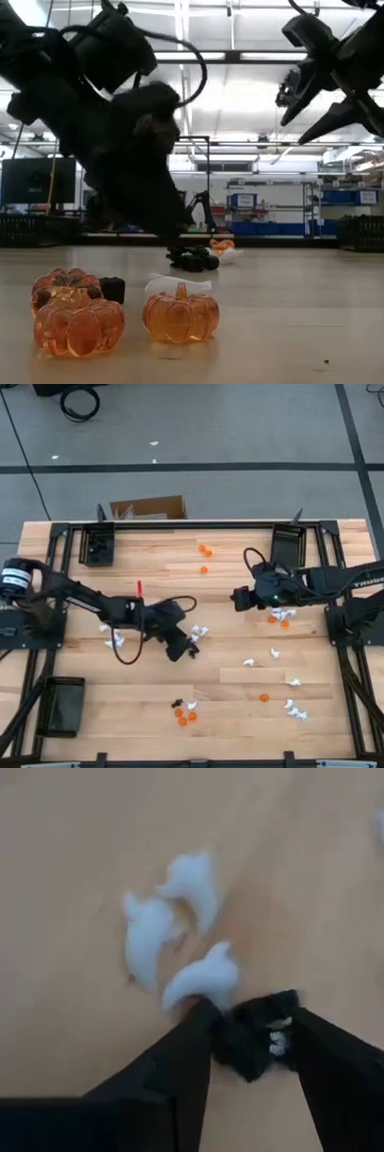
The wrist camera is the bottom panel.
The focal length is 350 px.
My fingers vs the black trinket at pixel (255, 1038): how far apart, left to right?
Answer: right: 2 millimeters
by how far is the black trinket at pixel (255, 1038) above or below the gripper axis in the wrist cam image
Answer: down: 15 millimeters
